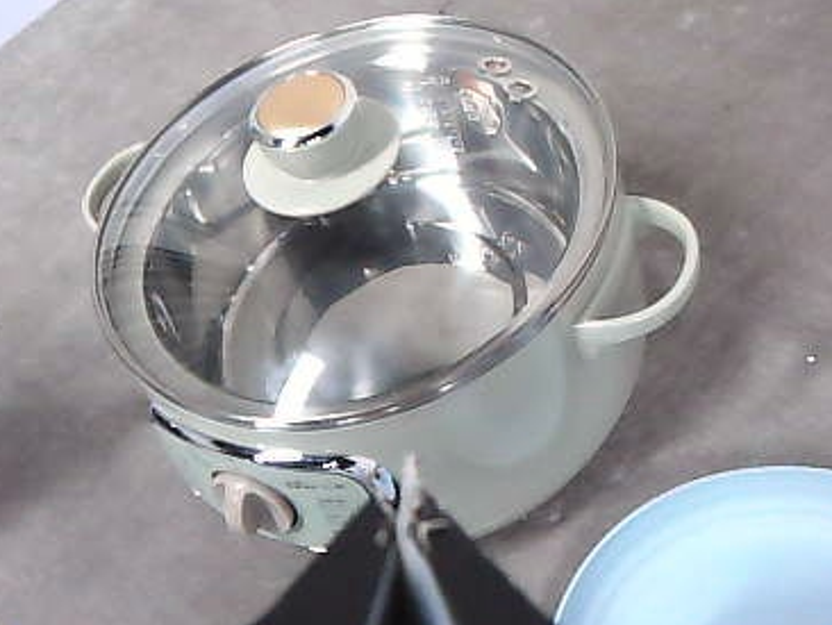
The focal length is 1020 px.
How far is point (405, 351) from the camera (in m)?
0.541
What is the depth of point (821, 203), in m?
0.553
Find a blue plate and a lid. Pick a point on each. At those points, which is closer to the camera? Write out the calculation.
Blue plate: at (744, 571), depth ≈ 44.3 cm
Lid: at (271, 248), depth ≈ 52.2 cm
Depths: 44.3 < 52.2
Answer: blue plate
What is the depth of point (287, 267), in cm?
53.2
